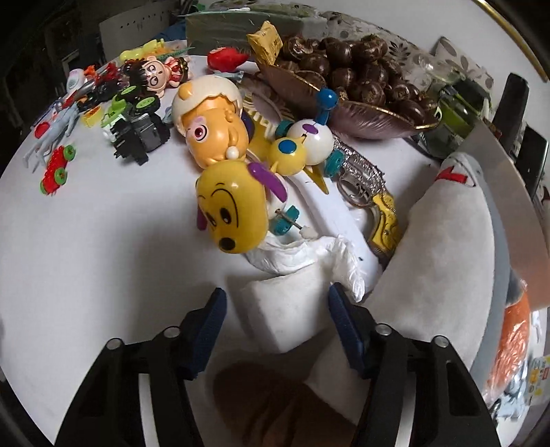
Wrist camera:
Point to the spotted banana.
Not in the image.
Find the distance between the spot at (276, 342) and the camera. Roughly is fine. Don't use digits.
One hundred three millimetres.
I'd like to know the distance between the spot at (253, 198) and the spot at (335, 219). Roughly is fine. Don't use digits.
Seventy-five millimetres.
